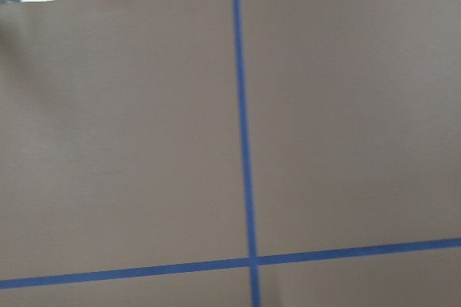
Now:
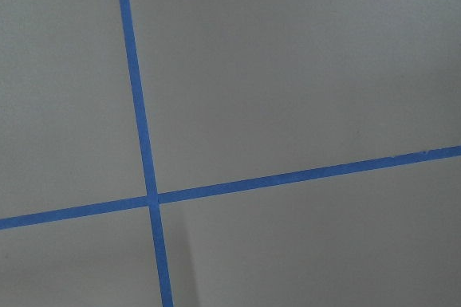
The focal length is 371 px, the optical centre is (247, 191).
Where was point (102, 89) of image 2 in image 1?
[218, 169]
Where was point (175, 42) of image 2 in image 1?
[277, 135]
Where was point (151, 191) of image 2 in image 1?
[252, 254]
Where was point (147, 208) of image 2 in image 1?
[247, 268]
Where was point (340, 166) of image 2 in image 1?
[417, 243]
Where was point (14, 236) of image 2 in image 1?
[137, 283]
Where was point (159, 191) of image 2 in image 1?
[258, 255]
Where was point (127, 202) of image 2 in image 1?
[231, 261]
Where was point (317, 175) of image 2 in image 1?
[396, 250]
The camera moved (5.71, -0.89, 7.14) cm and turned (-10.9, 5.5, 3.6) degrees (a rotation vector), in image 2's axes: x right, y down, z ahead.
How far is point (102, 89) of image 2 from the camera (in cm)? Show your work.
In image 1: (218, 169)
Lens distortion: small
With the camera's turn undone = (218, 169) rotated by (10.9, -5.5, -3.6) degrees = (177, 99)
Shift in x = 177 - 102 = 75 px
Pixels from centre = 177 - 247 = -70 px
Depth = (focal length * move right - pixels from centre * move ahead) / shift = (371 * 5.71 - (-70) * 7.14) / 75 = (2118.41 - (-499.8)) / 75 = 2618.21 / 75 = 34.9 cm
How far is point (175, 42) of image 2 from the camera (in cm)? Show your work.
In image 1: (277, 135)
Lens distortion: small
With the camera's turn undone = (277, 135) rotated by (10.9, -5.5, -3.6) degrees = (236, 59)
Shift in x = 236 - 175 = 61 px
Pixels from centre = 236 - 247 = -11 px
Depth = (focal length * move right - pixels from centre * move ahead) / shift = (371 * 5.71 - (-11) * 7.14) / 61 = (2118.41 - (-78.54)) / 61 = 2196.95 / 61 = 36.0 cm
